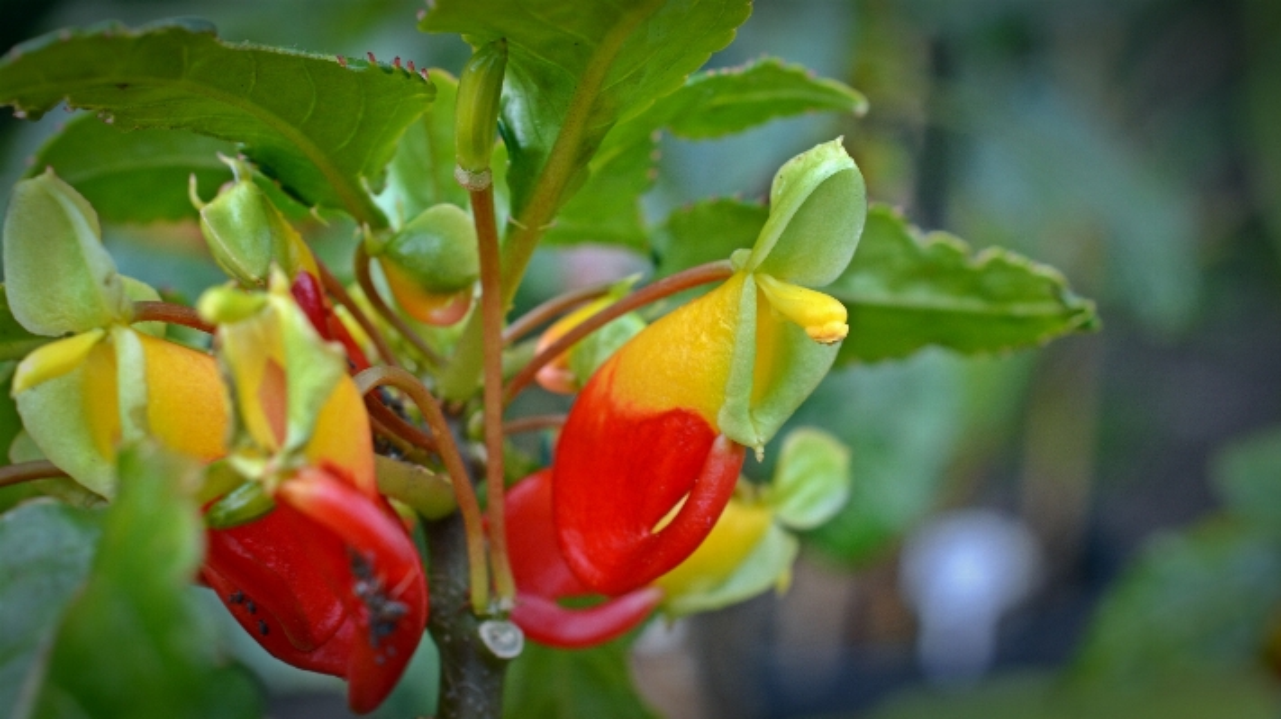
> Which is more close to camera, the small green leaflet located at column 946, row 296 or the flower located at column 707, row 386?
The flower, by the look of it.
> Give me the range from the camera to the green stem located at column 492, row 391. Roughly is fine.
About 14 centimetres from the camera.
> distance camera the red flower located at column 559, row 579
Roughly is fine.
Roughly 15 centimetres.
